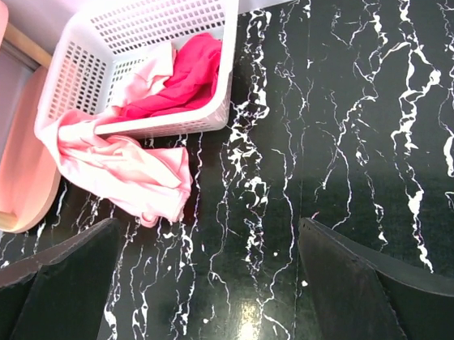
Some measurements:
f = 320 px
**Is the cloth at [189, 89] on the gripper's right or left side?**
From what I can see, left.

**camera to the cloth at [189, 89] distance pls**
Roughly 443 millimeters from the viewpoint.

